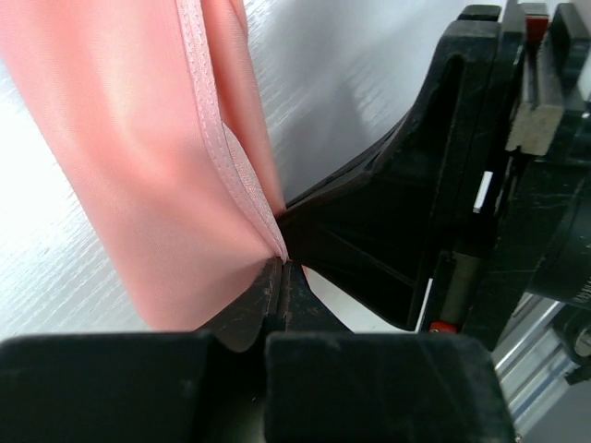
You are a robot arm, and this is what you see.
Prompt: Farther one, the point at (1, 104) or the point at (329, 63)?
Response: The point at (329, 63) is farther.

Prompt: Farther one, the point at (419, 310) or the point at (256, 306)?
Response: The point at (419, 310) is farther.

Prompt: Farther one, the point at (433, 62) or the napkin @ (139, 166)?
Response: The napkin @ (139, 166) is farther.

